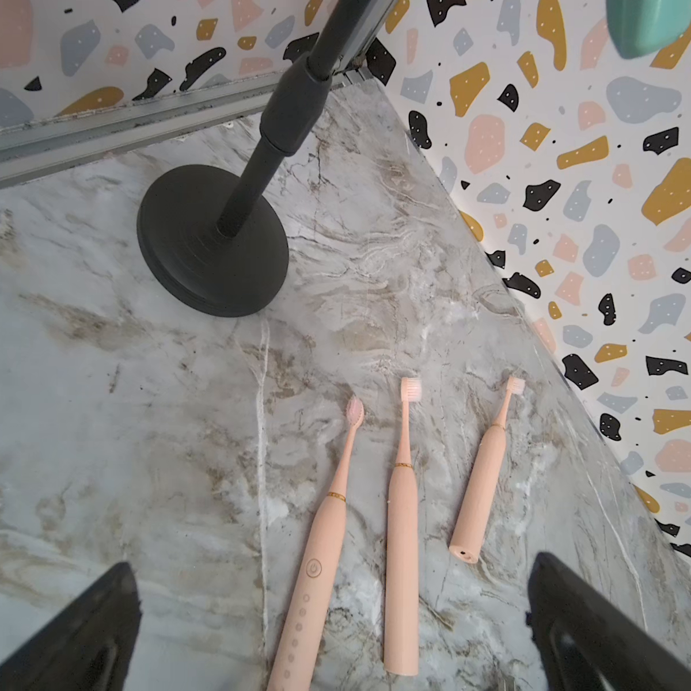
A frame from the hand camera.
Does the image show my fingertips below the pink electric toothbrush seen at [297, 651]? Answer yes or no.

no

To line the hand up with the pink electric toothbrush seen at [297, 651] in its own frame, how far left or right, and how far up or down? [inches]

0.7 inches left, 6.4 inches down

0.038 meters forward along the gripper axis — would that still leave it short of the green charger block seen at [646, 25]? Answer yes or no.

yes

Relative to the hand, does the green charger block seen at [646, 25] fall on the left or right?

right

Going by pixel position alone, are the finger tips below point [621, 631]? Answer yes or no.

no

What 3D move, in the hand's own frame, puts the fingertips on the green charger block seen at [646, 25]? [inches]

3.7 inches right, 4.7 inches up, 3.2 inches forward

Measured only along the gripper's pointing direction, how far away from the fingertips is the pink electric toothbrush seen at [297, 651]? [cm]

about 7.0 centimeters

